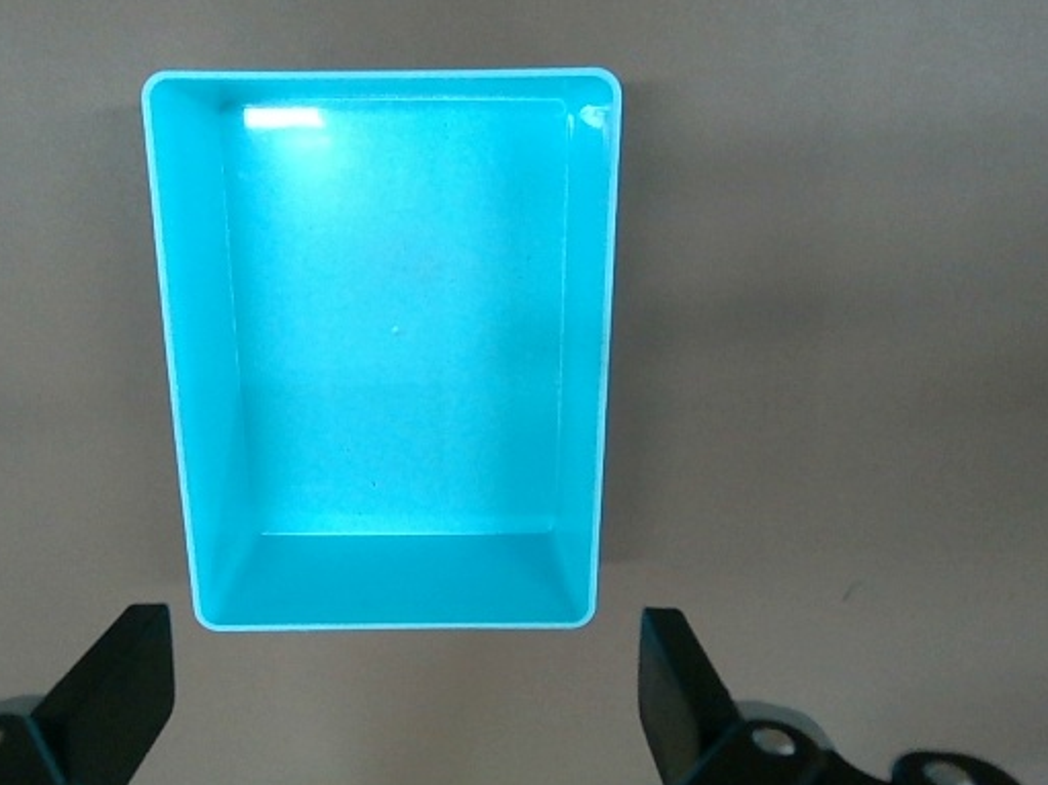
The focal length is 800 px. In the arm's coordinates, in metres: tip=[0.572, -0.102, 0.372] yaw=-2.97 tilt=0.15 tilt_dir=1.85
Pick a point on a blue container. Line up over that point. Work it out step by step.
Blue container: pixel (388, 240)
Where the gripper would land: (430, 316)
Offset right in the image ≈ -0.026 m
Offset up in the image ≈ 0.051 m
Image right, in the arm's axes = (cos(yaw), sin(yaw)) = (cos(-2.97), sin(-2.97)) = (-0.985, -0.171)
Image up, in the arm's axes = (-sin(yaw), cos(yaw)) = (0.171, -0.985)
Move = offset right × image right + offset up × image up = -0.026 × (-0.985, -0.171) + 0.051 × (0.171, -0.985) = (0.034, -0.046) m
New position = tip + move = (0.572, -0.102) + (0.034, -0.046) = (0.606, -0.148) m
Length of the move = √(0.034² + (-0.046)²) = 0.057 m
Lined up before moving (within 0.02 m)? 0.057 ≥ 0.02, so no
